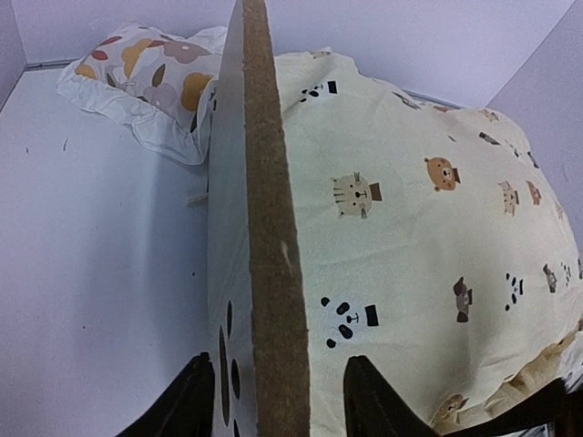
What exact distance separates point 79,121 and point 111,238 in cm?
20.4

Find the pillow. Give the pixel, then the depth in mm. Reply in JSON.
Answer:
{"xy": [138, 74], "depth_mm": 367}

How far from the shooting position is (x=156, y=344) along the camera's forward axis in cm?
27.5

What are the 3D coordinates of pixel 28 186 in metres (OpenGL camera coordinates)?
(-0.329, 0.035, -0.309)

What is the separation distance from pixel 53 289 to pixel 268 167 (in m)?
0.32

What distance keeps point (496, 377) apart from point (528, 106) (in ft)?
2.54

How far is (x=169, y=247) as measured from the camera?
33.0 centimetres

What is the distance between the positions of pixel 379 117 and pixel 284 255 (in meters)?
0.20

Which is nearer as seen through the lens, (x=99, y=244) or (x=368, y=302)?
(x=368, y=302)

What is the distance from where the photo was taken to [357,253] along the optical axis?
0.612 feet

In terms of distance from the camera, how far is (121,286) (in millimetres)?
294

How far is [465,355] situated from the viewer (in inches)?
6.59

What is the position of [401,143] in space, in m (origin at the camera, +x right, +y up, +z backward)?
(0.092, 0.054, -0.224)

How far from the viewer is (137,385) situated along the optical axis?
0.25m

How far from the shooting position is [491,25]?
0.50 m

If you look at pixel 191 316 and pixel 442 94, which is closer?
pixel 191 316

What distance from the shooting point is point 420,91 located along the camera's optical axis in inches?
27.11

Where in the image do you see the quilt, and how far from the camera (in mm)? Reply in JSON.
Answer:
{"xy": [410, 209], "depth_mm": 201}

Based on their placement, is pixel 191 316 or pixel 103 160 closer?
pixel 191 316
